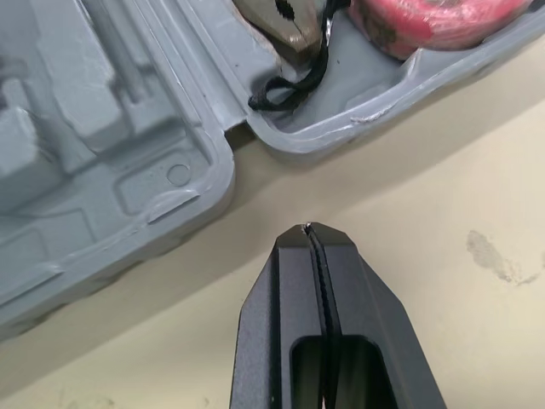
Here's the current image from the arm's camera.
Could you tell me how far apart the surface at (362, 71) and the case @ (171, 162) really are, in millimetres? 72 mm
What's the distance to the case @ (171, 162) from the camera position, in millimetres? 110 mm
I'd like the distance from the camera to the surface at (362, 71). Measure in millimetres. 114 mm
